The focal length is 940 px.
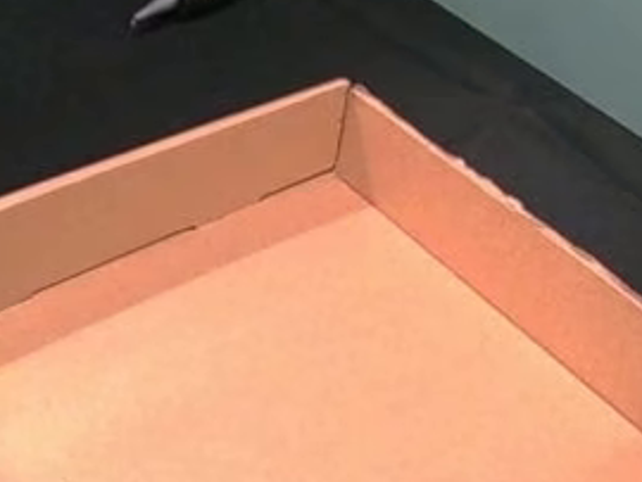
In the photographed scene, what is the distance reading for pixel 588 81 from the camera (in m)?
0.78

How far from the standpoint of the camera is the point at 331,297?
31.9cm

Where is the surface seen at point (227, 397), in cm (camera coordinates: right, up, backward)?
(-2.8, -4.7, -28.0)

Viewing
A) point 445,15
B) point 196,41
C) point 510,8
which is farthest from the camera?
point 510,8

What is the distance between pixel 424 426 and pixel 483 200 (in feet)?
0.26

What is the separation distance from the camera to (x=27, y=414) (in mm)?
263

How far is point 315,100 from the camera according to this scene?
13.31 inches

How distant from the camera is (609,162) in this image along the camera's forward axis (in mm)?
403

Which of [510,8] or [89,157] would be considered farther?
[510,8]

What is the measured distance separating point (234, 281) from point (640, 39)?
520 millimetres

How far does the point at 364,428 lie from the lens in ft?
0.92

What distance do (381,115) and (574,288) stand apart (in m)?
0.09

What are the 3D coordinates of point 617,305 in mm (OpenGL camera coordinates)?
(88, -19, -291)

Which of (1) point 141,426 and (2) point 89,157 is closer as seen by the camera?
(1) point 141,426

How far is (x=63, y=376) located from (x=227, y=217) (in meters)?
0.09

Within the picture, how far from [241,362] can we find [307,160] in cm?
9.5

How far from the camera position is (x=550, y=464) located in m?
0.28

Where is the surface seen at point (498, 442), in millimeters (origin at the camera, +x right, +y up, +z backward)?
(52, -60, -286)

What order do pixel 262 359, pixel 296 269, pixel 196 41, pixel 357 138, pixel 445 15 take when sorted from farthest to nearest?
pixel 445 15 > pixel 196 41 > pixel 357 138 > pixel 296 269 > pixel 262 359

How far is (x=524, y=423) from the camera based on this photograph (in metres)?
0.29

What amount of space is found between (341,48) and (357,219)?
0.401ft

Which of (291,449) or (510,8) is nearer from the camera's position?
(291,449)

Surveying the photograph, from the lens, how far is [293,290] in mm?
318
